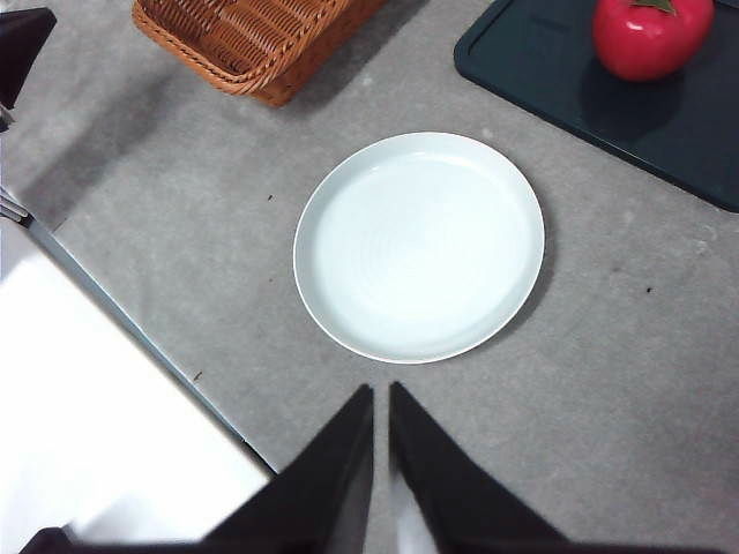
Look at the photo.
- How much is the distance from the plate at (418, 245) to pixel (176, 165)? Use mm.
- 250 millimetres.
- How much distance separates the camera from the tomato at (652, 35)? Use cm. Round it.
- 35 centimetres.
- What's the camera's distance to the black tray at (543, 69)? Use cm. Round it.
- 42 centimetres.
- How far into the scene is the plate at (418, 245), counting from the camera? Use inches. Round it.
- 16 inches.
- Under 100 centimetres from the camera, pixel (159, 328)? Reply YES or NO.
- YES.
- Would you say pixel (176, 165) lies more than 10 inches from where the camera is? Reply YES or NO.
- YES.
